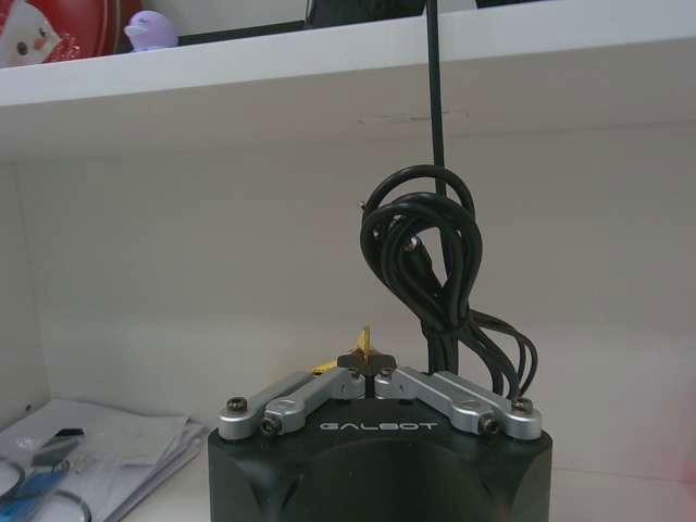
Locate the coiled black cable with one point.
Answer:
(430,256)

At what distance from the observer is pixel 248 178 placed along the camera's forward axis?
46.8cm

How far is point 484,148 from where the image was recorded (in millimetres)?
394

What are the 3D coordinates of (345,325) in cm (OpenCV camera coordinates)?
(0.3, 6.7, 46.1)

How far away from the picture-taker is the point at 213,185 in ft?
1.562

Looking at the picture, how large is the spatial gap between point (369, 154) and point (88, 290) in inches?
15.43

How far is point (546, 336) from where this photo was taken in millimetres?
418

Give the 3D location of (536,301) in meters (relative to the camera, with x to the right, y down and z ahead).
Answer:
(0.189, 0.037, 0.414)

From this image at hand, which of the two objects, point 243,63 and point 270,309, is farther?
point 270,309

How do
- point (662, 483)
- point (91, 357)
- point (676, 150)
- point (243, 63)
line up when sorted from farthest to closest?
point (91, 357) → point (662, 483) → point (676, 150) → point (243, 63)

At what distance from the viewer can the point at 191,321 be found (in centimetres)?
51.0

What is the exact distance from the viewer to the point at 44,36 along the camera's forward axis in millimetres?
379

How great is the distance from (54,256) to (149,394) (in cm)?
21.3

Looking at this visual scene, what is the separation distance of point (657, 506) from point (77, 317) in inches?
26.22

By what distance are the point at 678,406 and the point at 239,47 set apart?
488mm

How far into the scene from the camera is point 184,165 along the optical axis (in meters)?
0.480

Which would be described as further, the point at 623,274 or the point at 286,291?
the point at 286,291

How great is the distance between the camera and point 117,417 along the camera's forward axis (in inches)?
21.42
